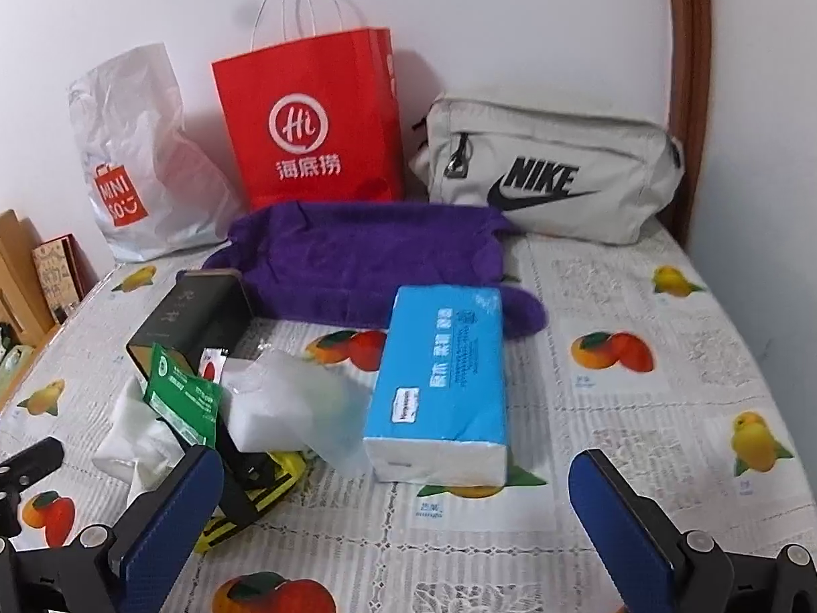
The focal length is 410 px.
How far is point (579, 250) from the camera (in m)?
0.48
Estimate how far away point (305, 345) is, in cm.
39.6
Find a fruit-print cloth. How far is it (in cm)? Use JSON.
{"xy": [474, 609], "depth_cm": 20.1}
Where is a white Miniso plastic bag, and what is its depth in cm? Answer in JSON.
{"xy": [157, 195], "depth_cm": 48.9}
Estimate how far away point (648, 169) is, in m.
0.43
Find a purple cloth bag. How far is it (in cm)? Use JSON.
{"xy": [310, 261], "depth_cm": 50.3}
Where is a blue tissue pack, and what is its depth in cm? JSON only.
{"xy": [437, 413], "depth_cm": 24.8}
